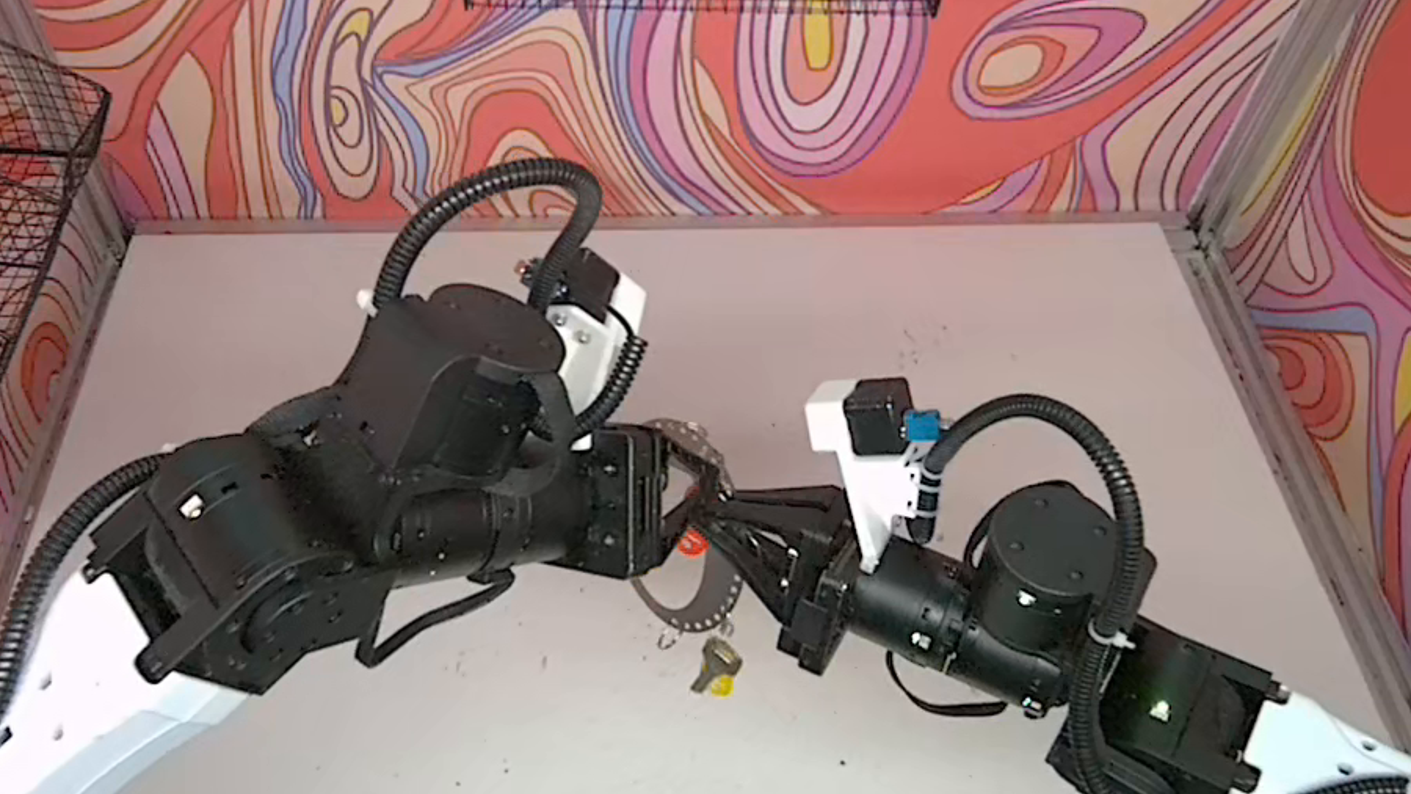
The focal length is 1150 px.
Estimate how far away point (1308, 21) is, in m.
1.088
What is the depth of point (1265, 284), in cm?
120.6
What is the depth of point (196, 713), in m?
0.402
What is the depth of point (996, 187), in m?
1.265
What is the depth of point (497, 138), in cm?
121.0
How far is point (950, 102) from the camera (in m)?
1.189
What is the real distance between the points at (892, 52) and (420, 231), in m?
0.839
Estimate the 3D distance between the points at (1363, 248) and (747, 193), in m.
0.584
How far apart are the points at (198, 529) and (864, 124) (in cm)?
93.8
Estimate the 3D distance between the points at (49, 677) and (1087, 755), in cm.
42.7
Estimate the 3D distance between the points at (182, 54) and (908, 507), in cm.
86.5
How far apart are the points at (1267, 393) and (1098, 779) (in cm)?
78.0
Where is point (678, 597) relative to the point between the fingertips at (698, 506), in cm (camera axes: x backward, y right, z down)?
-2.5, -1.0, 5.7
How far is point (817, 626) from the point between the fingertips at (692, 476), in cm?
9.9
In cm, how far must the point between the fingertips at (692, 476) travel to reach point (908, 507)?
11.1
